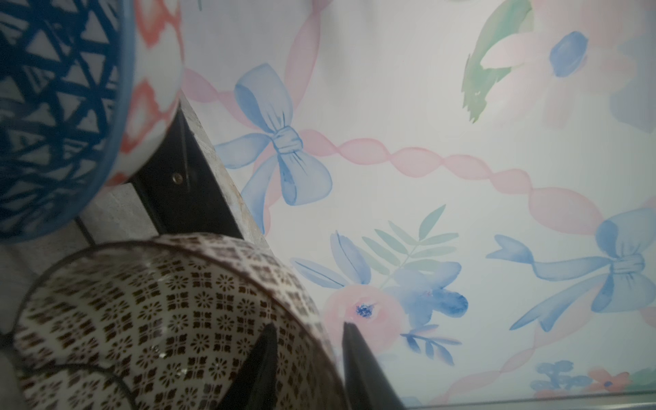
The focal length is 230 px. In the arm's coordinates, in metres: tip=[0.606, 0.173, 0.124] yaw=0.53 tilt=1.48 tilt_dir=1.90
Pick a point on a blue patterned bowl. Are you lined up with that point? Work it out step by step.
Blue patterned bowl: pixel (67, 41)
Going straight down, the gripper lands at: (153, 369)
Gap right in the image: about -0.120 m
Gap up in the image: about 0.069 m
Image right, in the arm's axes = (cos(yaw), sin(yaw)) = (cos(0.53), sin(0.53)) = (0.863, 0.506)
Image up, in the arm's axes = (-sin(yaw), cos(yaw)) = (-0.506, 0.863)
Move = gap right * image right + gap up * image up = -0.120 * (0.863, 0.506) + 0.069 * (-0.506, 0.863) = (-0.138, -0.001) m
New position = tip + move = (0.606, 0.173) + (-0.138, -0.001) = (0.468, 0.172) m
Distance to move = sqrt((-0.138)^2 + (-0.001)^2) = 0.138 m
Lined up (within 0.02 m)? 0.138 >= 0.02, so no
